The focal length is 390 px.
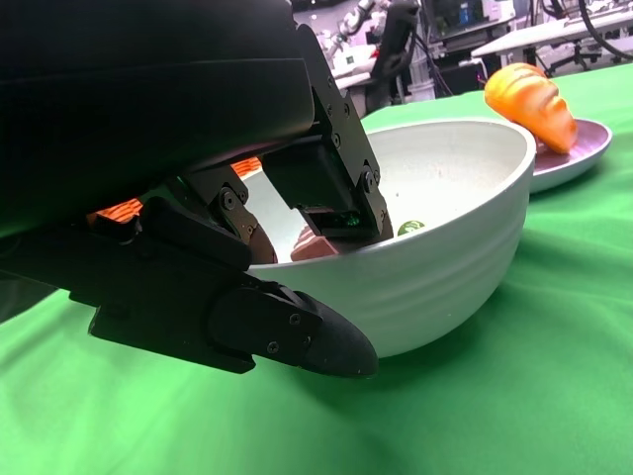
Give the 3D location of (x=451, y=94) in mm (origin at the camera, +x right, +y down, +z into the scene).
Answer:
(1006, -1132, 3028)

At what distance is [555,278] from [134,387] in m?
0.288

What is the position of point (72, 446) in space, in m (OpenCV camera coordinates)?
(-0.152, 0.126, 0.231)

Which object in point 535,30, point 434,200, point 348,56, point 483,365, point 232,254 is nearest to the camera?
point 232,254

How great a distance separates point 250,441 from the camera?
0.200m

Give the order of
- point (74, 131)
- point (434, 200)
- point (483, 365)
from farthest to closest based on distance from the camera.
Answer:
point (434, 200)
point (483, 365)
point (74, 131)

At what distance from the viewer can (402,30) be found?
79.54 inches

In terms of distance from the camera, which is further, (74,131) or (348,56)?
(348,56)

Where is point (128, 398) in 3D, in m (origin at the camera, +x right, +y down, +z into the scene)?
(-0.131, 0.107, 0.256)

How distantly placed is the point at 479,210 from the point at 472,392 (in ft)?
0.298

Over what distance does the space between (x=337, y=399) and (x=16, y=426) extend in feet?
0.750

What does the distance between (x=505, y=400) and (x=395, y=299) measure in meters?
0.072

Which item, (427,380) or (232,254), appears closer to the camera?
(232,254)

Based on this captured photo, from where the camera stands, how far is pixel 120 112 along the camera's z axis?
0.216ft

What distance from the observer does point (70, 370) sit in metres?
0.303

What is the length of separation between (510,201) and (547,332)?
0.268 feet

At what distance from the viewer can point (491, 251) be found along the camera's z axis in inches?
7.07

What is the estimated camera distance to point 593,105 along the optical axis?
0.513 meters

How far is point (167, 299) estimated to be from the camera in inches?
3.76

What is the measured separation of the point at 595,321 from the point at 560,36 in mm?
1660

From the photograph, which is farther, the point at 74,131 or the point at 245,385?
the point at 245,385

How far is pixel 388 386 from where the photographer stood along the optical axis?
20.5cm

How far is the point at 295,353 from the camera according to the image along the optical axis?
0.116 m
